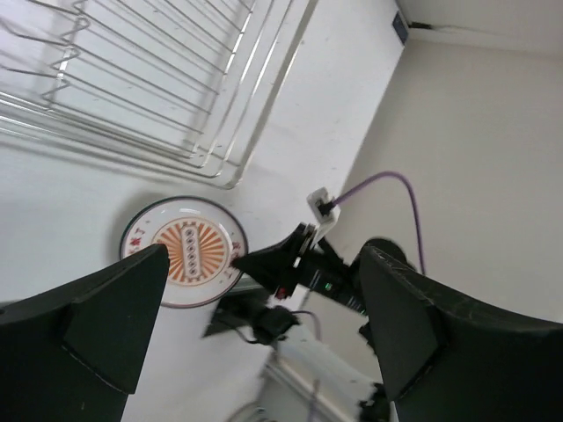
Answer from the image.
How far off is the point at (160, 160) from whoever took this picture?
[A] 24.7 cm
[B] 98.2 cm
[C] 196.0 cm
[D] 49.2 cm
D
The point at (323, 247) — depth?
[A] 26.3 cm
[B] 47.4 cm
B
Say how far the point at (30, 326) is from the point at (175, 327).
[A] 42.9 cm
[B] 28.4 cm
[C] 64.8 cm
C
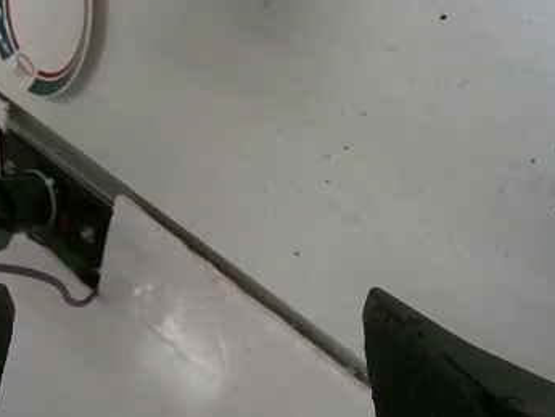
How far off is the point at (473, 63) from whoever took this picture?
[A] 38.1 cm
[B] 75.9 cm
A
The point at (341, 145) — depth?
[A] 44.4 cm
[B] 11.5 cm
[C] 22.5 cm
A
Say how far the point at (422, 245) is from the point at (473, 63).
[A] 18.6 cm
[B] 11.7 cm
B
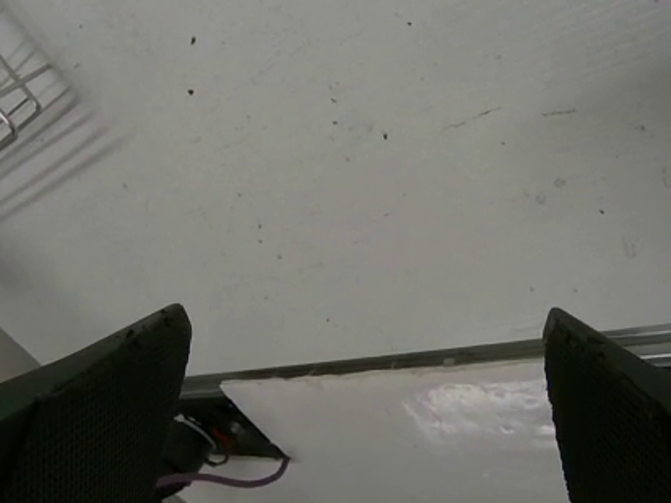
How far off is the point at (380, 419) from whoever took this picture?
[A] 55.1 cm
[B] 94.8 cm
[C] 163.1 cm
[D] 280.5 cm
A
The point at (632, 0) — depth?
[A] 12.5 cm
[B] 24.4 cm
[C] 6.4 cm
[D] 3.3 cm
B
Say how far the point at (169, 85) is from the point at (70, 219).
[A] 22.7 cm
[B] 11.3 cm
A
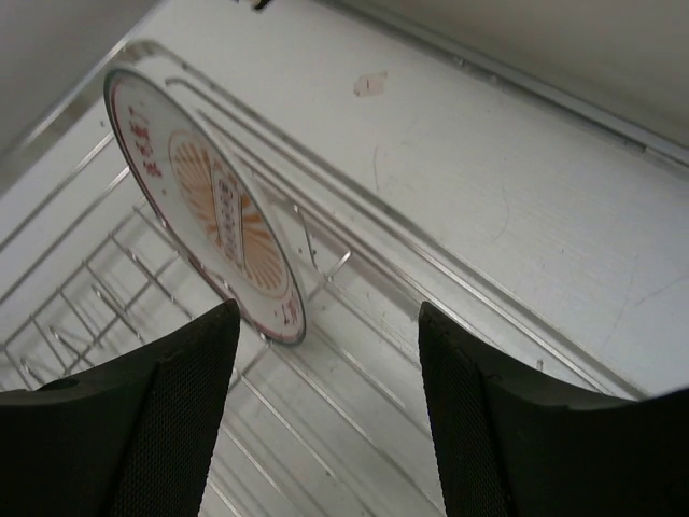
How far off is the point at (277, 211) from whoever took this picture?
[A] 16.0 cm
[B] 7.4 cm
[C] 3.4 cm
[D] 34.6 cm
D
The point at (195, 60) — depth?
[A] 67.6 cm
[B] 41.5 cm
B
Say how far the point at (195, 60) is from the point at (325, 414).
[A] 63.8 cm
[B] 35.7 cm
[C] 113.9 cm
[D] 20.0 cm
B
